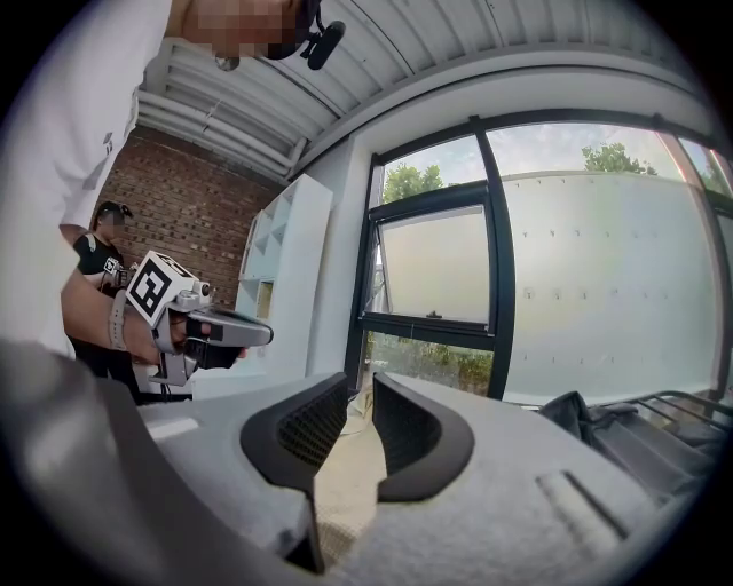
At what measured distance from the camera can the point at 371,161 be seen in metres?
1.374

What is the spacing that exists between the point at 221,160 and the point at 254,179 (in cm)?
43.1

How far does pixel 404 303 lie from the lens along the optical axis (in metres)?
1.236

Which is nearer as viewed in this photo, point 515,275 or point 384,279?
point 515,275

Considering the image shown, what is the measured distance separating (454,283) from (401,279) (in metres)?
0.382

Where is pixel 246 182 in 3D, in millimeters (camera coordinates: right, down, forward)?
(-1268, -1199, 1536)

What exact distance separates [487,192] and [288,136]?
202.9 cm

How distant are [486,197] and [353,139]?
1196 mm

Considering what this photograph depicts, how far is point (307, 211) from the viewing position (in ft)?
3.095

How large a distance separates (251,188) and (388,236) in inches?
64.21

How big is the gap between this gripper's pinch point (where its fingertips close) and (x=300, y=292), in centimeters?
89.1

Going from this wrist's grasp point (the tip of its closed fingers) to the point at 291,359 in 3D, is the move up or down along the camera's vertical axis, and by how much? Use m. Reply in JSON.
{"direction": "down", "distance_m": 0.334}

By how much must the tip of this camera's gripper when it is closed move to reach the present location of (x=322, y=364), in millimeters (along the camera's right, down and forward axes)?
(-242, 426, 946)

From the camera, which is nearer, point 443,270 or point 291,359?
point 291,359

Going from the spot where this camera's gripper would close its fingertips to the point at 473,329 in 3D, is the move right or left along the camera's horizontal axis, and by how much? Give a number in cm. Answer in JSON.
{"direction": "right", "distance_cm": 55.9}

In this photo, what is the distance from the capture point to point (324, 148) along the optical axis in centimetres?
146.2

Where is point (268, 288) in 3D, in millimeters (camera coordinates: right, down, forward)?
(-570, -8, 997)

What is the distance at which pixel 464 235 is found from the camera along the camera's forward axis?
0.963 m

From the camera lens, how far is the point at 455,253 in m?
0.996

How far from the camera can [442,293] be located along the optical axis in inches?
40.84

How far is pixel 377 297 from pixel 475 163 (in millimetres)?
1222

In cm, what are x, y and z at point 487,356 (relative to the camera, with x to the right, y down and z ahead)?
(66.1, 34.7, 75.8)

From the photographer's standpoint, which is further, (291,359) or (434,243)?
(434,243)

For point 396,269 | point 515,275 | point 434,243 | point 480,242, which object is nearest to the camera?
point 515,275

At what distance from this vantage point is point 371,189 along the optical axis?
132.8 cm

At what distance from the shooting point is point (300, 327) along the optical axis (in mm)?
935

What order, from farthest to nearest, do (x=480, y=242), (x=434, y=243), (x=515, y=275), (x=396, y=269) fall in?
(x=396, y=269) > (x=434, y=243) > (x=480, y=242) > (x=515, y=275)
